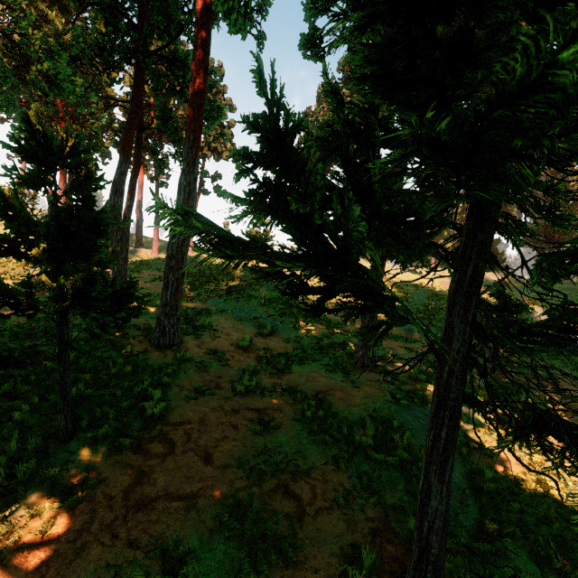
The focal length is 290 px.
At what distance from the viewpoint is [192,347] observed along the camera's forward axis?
1143cm

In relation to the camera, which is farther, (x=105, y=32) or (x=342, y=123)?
(x=105, y=32)

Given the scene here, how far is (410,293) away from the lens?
89.8 ft

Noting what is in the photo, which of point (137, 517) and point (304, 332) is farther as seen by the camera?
point (304, 332)

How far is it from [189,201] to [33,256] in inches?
233

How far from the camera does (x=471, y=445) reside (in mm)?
8461

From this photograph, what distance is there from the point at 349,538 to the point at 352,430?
103 inches

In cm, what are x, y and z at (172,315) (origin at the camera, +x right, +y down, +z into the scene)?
(-441, 101, 1099)

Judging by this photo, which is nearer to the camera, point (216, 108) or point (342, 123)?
point (342, 123)

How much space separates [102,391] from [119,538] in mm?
3848

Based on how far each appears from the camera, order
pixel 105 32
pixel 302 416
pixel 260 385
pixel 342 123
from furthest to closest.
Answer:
pixel 105 32
pixel 260 385
pixel 302 416
pixel 342 123

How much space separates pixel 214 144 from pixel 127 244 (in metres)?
20.6

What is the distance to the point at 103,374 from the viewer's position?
796 centimetres

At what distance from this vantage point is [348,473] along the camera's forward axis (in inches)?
245

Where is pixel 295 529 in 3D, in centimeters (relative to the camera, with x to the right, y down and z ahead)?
(12, 411, 493)

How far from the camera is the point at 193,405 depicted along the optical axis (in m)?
7.96

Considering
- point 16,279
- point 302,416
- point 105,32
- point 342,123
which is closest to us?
point 342,123

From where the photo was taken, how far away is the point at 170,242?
10.7m

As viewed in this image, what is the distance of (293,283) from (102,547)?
4.97 m

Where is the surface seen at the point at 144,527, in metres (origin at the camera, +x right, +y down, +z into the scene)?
(-2.32, 3.82, 4.62)

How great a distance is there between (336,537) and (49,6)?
42261 mm

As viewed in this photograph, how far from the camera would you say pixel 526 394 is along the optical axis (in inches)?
100

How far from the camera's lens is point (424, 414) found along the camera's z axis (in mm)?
8695
